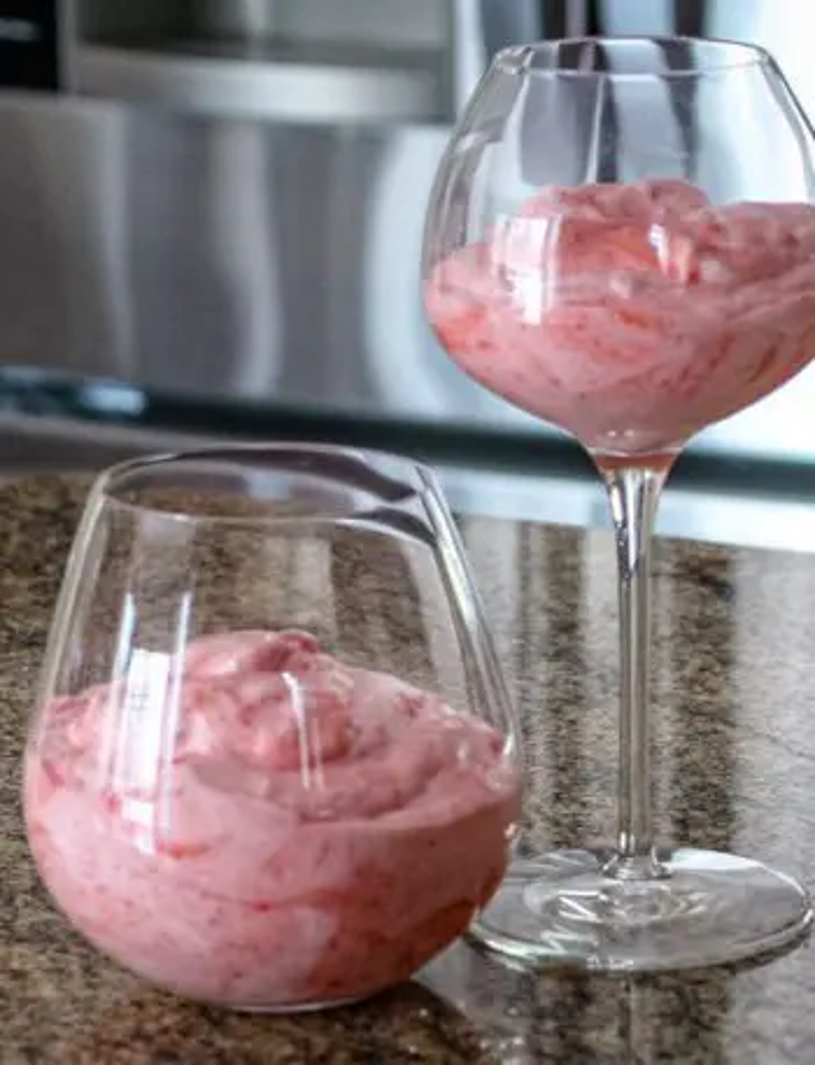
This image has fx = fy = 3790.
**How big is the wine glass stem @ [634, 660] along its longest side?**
91 mm

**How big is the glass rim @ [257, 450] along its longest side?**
71 mm

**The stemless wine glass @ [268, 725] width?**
96 mm

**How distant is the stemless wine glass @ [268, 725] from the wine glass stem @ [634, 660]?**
133 mm

